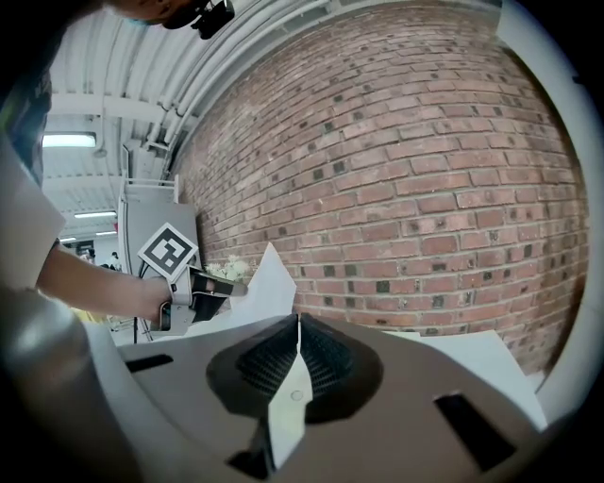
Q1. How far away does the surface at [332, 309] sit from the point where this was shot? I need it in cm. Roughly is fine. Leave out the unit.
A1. 50

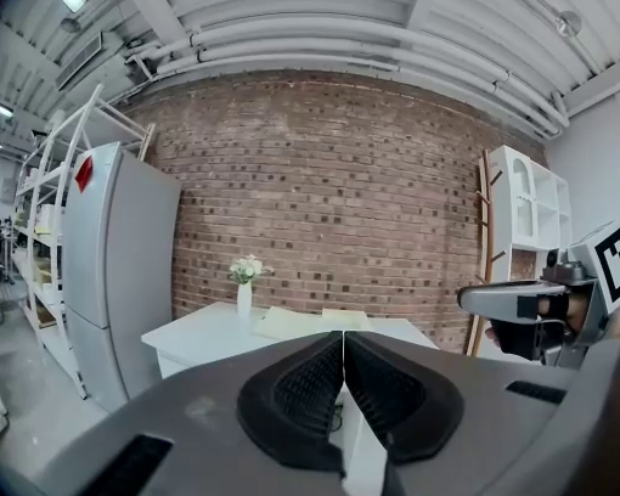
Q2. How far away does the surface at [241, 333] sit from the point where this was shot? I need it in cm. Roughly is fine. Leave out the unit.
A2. 75

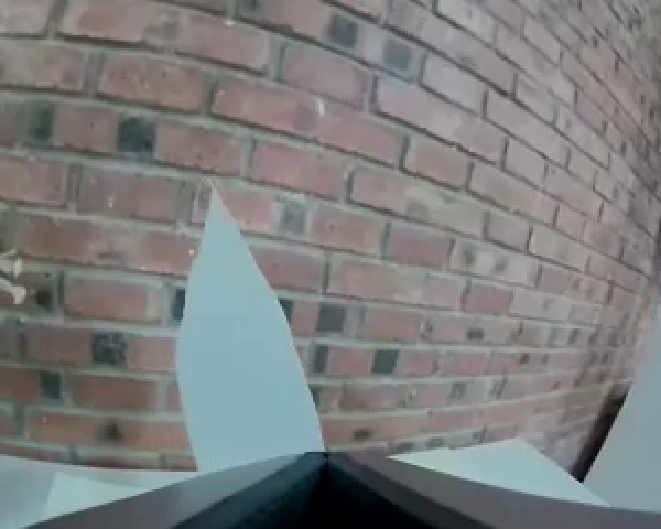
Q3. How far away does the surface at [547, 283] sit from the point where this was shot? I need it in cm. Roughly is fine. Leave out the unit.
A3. 59

